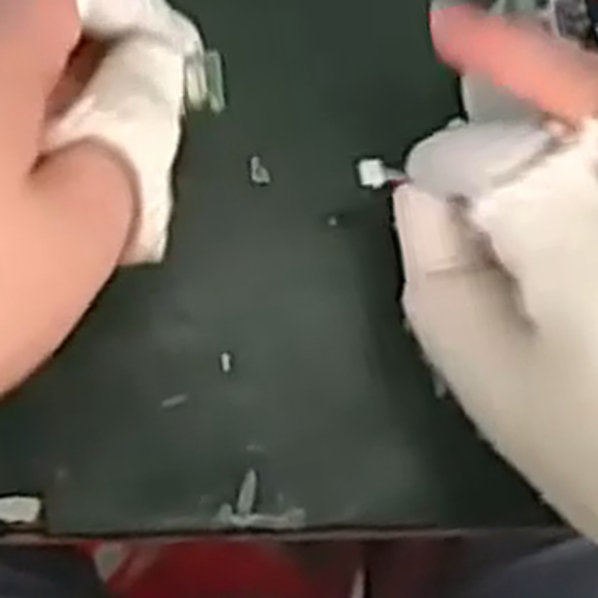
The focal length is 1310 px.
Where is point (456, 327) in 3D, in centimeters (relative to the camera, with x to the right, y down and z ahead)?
(3.8, 0.7, 32.5)

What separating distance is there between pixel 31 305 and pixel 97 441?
0.303 feet

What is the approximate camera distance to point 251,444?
0.358 m

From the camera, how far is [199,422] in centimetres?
35.7

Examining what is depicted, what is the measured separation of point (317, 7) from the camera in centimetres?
37.8

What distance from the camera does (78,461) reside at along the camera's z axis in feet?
1.156

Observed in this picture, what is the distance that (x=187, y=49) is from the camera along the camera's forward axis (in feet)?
1.033

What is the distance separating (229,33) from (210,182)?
0.146ft

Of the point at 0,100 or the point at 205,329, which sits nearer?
the point at 0,100

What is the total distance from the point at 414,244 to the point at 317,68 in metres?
0.072

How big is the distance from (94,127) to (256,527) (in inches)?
5.22

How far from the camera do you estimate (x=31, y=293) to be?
268 millimetres

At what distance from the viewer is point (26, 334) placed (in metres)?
0.270

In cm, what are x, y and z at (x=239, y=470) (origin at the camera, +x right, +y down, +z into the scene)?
(-1.6, 4.5, 35.7)

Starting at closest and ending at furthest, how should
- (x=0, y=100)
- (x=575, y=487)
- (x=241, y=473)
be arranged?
(x=0, y=100), (x=575, y=487), (x=241, y=473)

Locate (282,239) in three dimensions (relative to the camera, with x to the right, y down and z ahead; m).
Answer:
(-0.005, -0.017, 0.369)

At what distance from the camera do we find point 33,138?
0.884 ft

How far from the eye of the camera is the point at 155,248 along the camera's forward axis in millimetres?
285

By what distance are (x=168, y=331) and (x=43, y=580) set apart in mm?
196

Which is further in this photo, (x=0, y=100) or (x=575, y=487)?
(x=575, y=487)

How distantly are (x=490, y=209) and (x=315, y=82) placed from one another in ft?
0.344

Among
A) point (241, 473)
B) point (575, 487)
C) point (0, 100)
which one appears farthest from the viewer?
point (241, 473)
